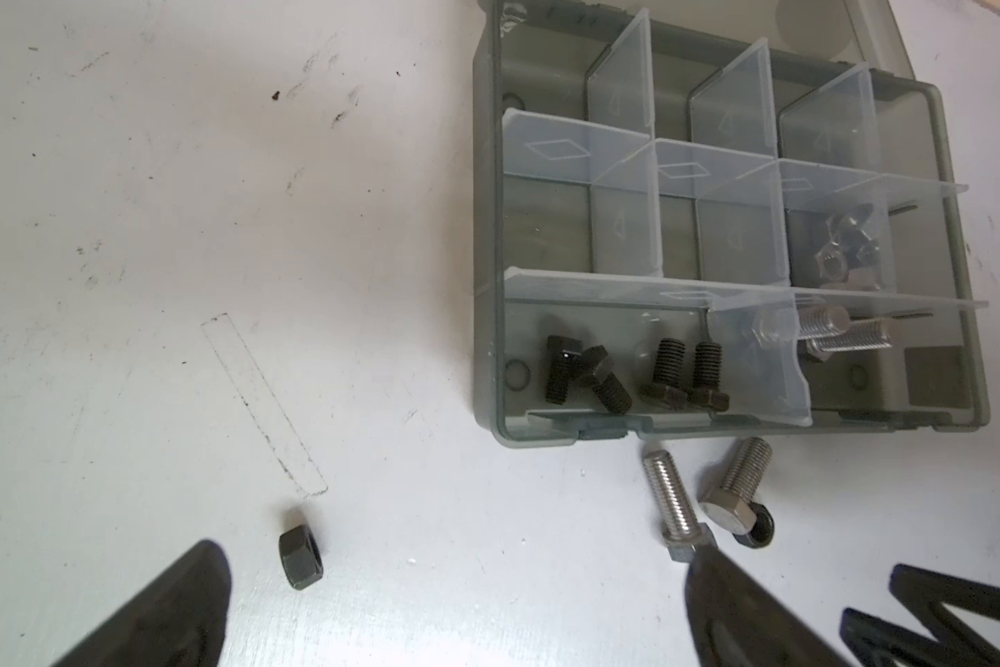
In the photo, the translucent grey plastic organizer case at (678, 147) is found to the right of the gripper.
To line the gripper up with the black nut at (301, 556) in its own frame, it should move 64 mm left and 82 mm down.
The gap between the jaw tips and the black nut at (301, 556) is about 122 mm.
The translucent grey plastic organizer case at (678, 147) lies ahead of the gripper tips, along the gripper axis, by 168 mm.
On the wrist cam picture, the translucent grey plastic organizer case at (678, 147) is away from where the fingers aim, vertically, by 52 mm up.
